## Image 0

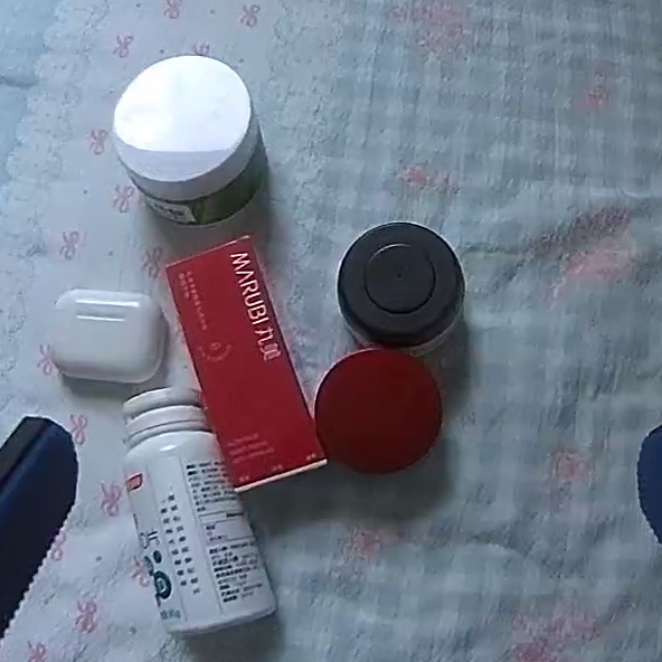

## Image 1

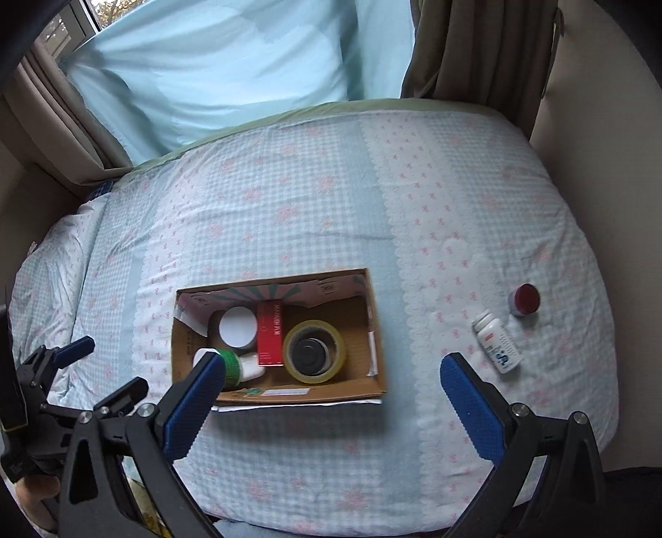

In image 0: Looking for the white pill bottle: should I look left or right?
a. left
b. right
a.
